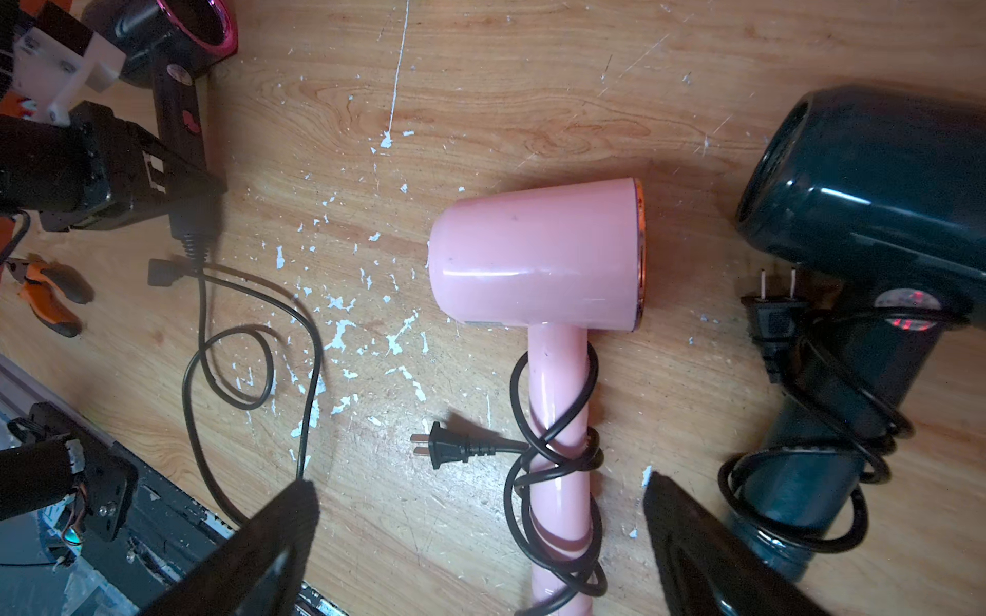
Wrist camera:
The black hair dryer at (173, 95) sits 44 cm from the gripper's fingertips.
In gripper coordinates, the offset from the fingertips to the pink hair dryer at (532, 255) is 2 cm to the right, 3 cm up and 10 cm forward.
The sideways and vertical offset from the gripper's axis to the dark teal hair dryer at (875, 187) is 15 cm to the right and 6 cm up.
The remaining forward travel before the fingers are even with the dark teal hair dryer at (875, 187) is 8 cm.
